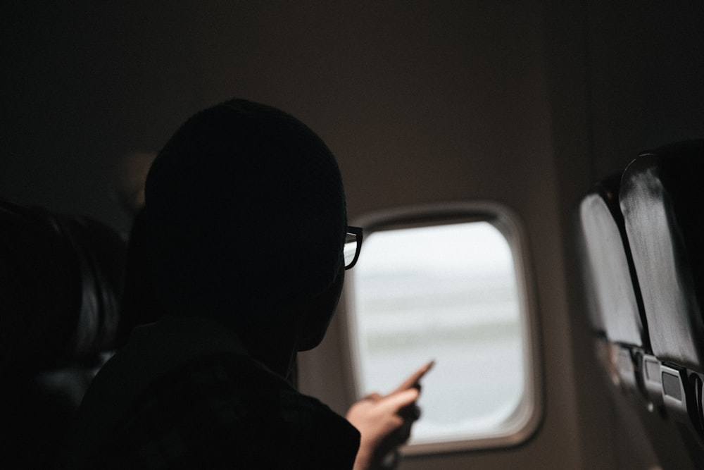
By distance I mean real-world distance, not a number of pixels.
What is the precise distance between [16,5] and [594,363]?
2640 mm

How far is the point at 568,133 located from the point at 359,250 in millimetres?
1640

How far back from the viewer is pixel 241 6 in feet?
8.05

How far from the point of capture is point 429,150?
2496 mm

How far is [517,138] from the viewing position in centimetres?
246

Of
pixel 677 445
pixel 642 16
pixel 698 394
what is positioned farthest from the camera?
pixel 642 16

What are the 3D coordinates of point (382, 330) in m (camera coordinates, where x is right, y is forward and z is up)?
(0.13, 2.66, -0.39)

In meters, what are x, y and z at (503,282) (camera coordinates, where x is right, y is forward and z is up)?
(0.60, 2.58, -0.19)

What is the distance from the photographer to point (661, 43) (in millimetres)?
2303

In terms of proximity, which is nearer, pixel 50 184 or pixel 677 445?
pixel 677 445

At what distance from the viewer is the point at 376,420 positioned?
4.82 ft

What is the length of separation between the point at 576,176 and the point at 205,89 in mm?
1450

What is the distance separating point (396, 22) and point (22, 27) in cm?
145

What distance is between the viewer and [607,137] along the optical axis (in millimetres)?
2377

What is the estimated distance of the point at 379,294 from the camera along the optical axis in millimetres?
2631

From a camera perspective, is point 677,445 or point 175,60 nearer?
point 677,445

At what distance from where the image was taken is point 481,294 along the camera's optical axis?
102 inches

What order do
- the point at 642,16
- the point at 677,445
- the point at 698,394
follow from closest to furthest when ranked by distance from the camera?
the point at 698,394
the point at 677,445
the point at 642,16

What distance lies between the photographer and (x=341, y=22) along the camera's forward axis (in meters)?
2.44

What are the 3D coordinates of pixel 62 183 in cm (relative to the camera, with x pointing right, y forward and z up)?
(-115, 256, 20)

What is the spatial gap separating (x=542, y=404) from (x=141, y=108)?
6.46ft

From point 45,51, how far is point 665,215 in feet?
7.68
